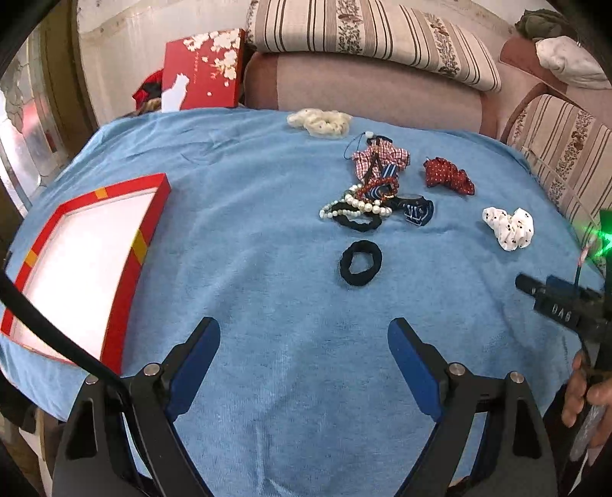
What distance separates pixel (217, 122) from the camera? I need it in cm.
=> About 45.3 cm
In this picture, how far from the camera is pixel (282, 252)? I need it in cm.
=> About 22.8 cm
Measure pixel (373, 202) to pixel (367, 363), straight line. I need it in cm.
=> About 18.3 cm
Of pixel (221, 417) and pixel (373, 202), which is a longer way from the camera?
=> Pixel (373, 202)
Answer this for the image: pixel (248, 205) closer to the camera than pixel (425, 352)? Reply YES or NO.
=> NO
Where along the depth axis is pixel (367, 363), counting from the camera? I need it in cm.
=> About 15.9 cm
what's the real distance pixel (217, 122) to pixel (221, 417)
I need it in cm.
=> About 55.0 cm
